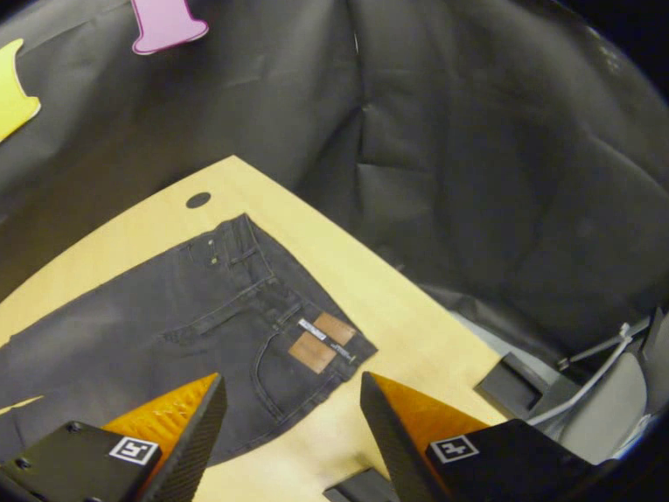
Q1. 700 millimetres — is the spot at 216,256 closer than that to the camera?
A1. yes

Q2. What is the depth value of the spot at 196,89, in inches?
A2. 18.8 inches

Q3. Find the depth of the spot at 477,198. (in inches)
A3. 28.5 inches

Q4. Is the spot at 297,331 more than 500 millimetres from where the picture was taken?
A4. no

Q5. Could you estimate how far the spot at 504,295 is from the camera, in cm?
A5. 87.3 centimetres

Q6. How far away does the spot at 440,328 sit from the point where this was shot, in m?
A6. 0.271 metres

